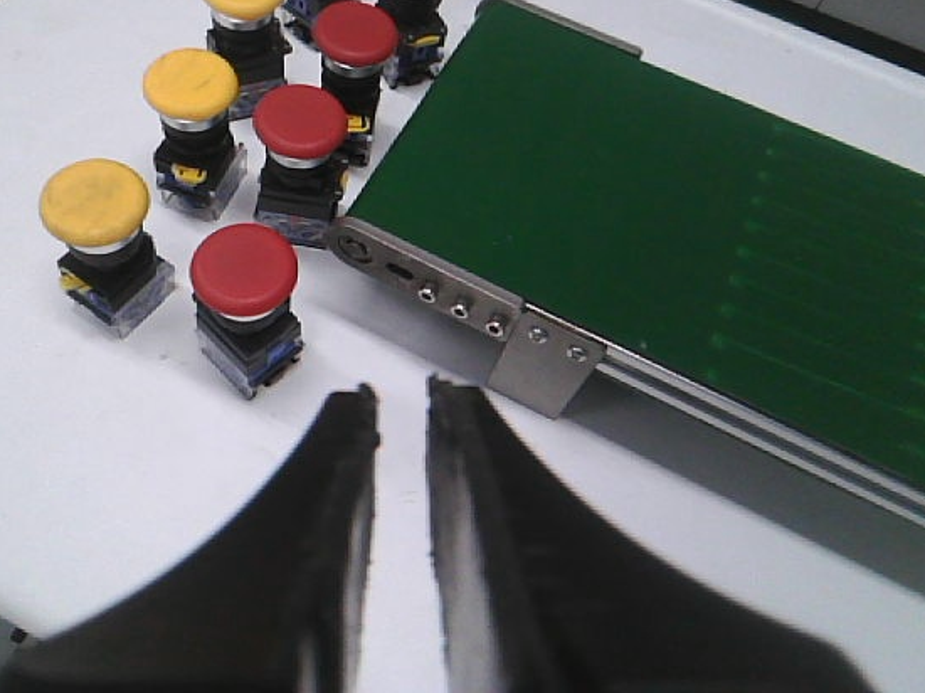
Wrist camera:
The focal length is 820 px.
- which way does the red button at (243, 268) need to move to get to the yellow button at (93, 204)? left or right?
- Left.
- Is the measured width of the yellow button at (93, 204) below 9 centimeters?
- Yes.
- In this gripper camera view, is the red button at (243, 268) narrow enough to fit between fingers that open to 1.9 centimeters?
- No.
